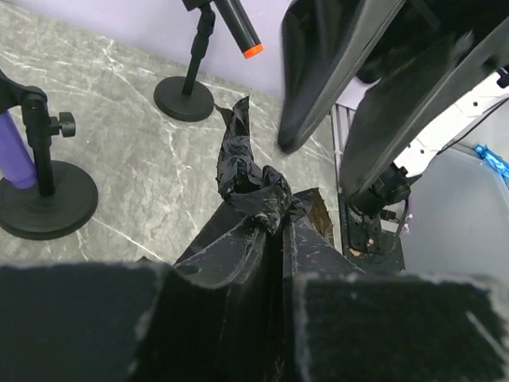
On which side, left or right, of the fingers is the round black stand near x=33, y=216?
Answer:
left
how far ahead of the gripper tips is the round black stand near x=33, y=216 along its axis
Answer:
142 mm
